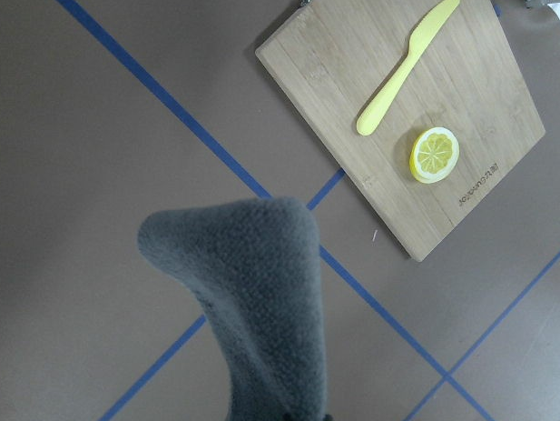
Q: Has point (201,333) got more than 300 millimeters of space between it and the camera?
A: yep
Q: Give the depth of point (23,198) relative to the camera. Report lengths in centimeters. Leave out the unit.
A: 36
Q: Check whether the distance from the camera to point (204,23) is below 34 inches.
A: yep
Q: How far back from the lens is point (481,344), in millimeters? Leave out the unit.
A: 660
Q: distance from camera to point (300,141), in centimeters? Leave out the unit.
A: 44
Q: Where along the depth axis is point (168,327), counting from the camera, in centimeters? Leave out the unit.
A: 45
